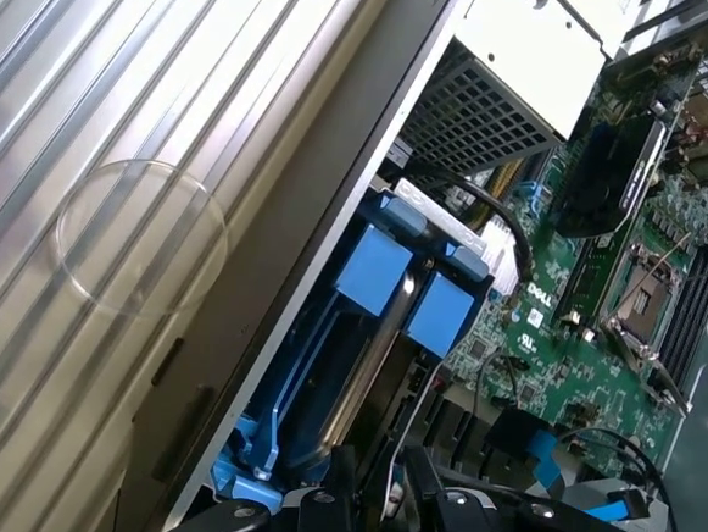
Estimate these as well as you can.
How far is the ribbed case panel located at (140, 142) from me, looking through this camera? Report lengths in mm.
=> 290 mm
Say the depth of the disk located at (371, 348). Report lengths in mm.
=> 176 mm
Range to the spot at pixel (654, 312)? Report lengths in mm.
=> 425 mm
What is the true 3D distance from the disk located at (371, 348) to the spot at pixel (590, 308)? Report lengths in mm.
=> 251 mm
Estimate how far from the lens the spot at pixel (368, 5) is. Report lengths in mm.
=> 355 mm
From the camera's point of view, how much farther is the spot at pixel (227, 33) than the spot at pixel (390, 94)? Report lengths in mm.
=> 152 mm
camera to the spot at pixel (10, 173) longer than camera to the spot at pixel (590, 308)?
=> no
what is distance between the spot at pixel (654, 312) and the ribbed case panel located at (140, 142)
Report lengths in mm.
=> 435 mm
